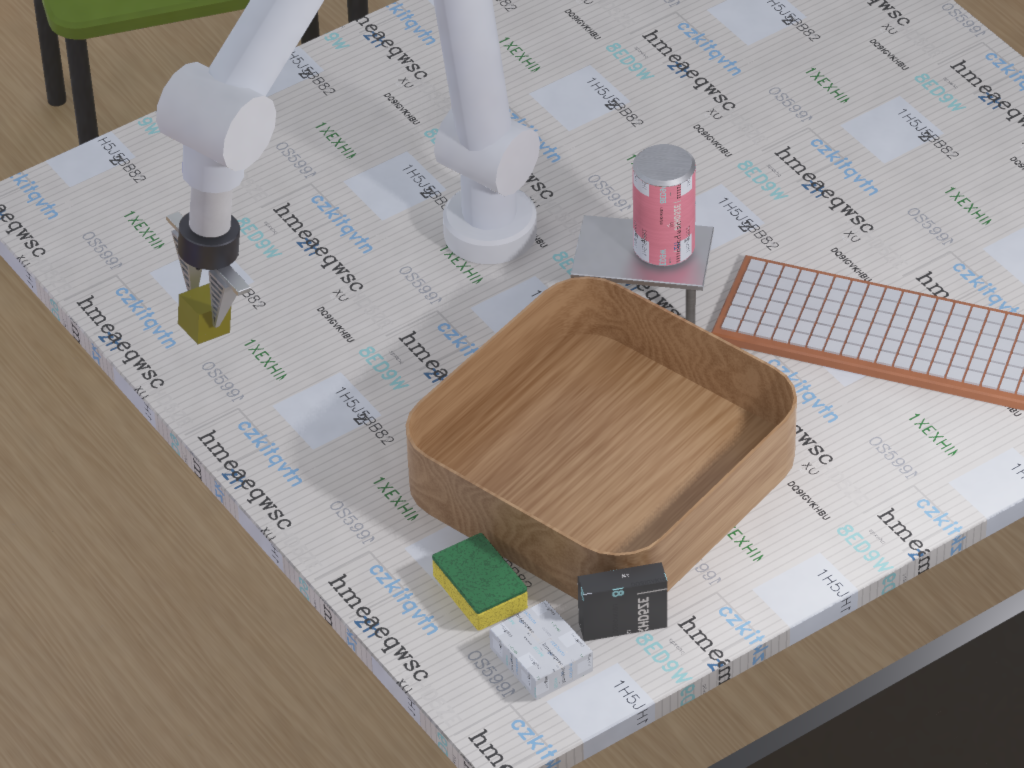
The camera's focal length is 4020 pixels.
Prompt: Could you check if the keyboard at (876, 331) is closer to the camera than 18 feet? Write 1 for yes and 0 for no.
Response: 1

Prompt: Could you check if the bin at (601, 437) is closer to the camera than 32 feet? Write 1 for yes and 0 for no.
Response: 1

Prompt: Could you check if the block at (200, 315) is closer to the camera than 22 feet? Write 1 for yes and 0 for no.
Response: 1

